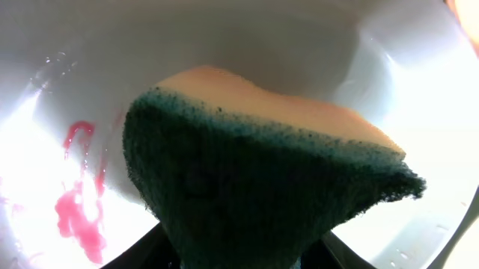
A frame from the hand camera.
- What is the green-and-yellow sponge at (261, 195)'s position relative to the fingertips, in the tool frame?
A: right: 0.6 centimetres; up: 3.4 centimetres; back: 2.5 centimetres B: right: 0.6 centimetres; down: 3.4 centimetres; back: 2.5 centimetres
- A: right: 0.6 centimetres; up: 3.4 centimetres; back: 2.5 centimetres
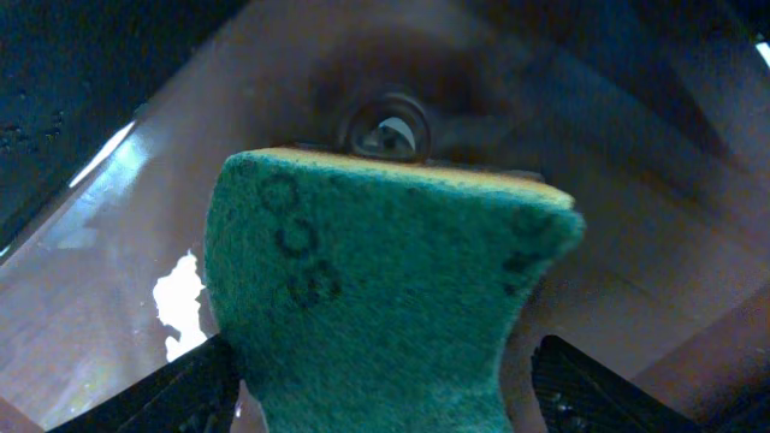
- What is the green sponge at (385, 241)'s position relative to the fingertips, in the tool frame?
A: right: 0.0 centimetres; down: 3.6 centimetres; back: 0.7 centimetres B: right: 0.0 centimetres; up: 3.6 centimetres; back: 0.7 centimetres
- B: right: 0.0 centimetres; up: 3.6 centimetres; back: 0.7 centimetres
